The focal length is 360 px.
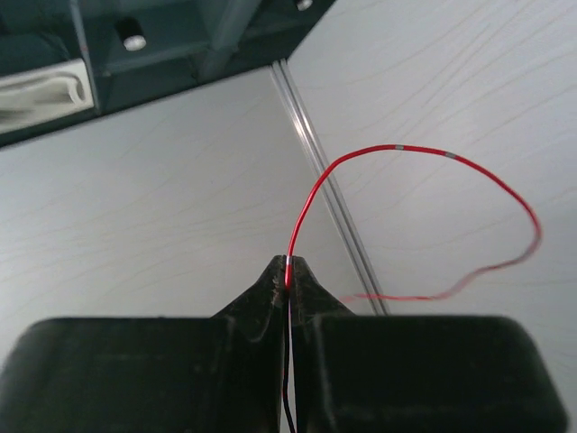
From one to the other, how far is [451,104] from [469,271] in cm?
28.6

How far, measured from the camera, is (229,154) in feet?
2.566

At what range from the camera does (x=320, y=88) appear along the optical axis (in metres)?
0.735

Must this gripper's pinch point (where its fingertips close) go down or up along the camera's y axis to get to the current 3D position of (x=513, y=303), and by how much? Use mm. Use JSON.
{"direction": "down", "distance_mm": 115}

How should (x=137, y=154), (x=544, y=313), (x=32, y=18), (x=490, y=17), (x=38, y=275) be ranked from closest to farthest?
(x=490, y=17)
(x=544, y=313)
(x=38, y=275)
(x=137, y=154)
(x=32, y=18)

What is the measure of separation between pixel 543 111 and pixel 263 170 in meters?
0.540

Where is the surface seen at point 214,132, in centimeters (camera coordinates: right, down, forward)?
(-16.8, -19.0, 77.1)

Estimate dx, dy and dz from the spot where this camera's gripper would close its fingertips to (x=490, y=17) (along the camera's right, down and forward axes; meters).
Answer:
(0.240, -0.254, 0.261)

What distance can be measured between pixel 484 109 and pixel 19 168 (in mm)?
759

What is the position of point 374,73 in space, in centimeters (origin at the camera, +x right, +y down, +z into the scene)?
(14.0, -24.3, 58.8)

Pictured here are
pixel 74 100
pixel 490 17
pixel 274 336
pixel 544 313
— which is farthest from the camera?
pixel 74 100

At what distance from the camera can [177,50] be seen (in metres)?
2.641

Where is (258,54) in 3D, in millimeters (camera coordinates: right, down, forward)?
(-290, -1463, 3130)

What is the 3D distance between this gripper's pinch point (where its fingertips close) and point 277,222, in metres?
0.667

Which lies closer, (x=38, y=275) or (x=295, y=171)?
(x=38, y=275)

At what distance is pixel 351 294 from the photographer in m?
0.881

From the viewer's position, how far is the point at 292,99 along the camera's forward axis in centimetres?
80.8

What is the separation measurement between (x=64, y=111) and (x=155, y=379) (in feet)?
9.890

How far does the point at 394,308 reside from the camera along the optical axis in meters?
0.855

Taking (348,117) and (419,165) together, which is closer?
(419,165)

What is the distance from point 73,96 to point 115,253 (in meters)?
2.236

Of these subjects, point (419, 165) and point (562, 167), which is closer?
point (562, 167)

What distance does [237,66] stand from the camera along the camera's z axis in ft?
10.048

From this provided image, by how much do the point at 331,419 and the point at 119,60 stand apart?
2955mm

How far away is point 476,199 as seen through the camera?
0.535 metres

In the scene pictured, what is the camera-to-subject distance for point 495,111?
451mm

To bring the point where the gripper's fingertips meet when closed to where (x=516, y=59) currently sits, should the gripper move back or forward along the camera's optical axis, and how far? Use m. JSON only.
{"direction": "forward", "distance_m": 0.256}
